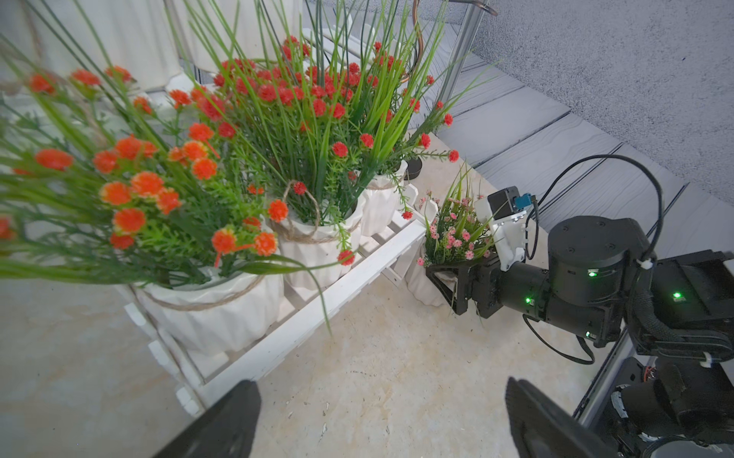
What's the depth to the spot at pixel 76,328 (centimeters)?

That's 29.8 cm.

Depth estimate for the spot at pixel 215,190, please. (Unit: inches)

About 4.5 in.

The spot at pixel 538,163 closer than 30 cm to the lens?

Nope

